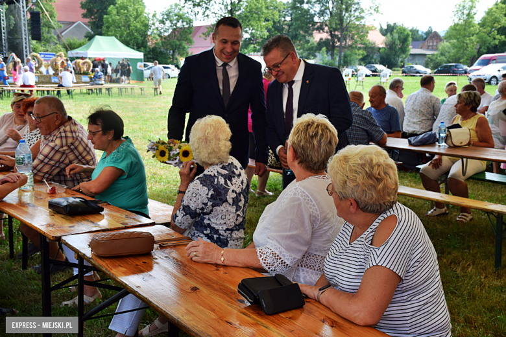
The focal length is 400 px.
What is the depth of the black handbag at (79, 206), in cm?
236.1
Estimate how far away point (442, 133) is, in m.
4.730
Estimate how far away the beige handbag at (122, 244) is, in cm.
171.0
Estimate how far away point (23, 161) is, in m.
3.047
